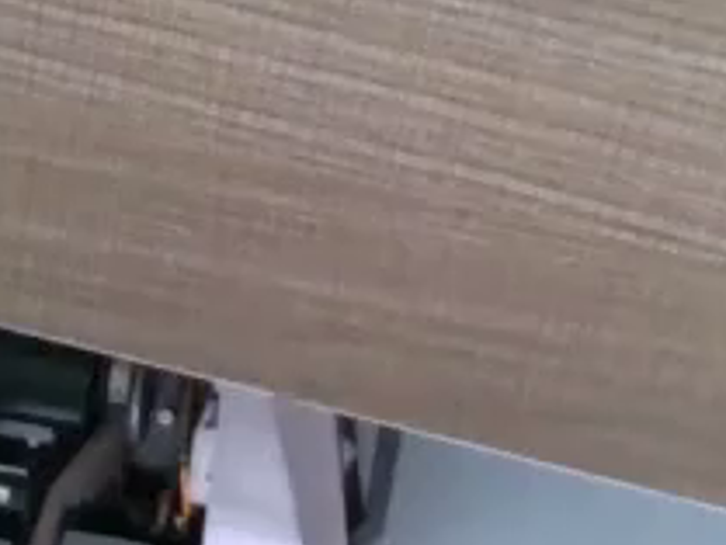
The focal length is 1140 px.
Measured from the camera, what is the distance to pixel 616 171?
25.6cm

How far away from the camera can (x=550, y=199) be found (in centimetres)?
25.8

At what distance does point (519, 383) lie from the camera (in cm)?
27.1

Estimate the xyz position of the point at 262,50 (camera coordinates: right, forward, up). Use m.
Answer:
(-0.022, 0.250, 0.047)

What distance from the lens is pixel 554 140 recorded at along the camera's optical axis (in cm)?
25.4

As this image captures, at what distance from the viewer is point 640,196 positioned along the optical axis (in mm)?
257

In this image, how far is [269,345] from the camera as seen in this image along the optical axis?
0.27 metres

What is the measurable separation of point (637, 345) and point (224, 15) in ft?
0.39

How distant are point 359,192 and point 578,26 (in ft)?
0.19

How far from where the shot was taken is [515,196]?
0.26 m

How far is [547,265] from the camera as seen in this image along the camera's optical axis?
26.2cm

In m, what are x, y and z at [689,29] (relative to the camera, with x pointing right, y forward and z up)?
(0.066, 0.247, 0.049)

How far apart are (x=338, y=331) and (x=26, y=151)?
3.26 inches

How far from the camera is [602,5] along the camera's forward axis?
246 mm

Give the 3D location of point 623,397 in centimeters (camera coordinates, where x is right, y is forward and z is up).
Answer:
(6.0, 27.1, -3.0)
